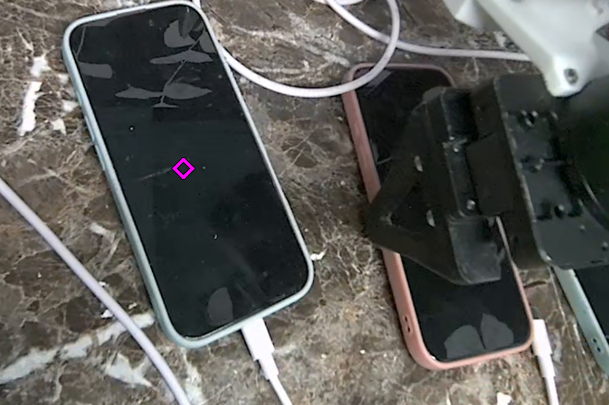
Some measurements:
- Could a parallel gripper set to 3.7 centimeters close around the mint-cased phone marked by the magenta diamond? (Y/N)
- N
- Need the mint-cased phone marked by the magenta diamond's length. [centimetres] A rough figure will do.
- 15 centimeters
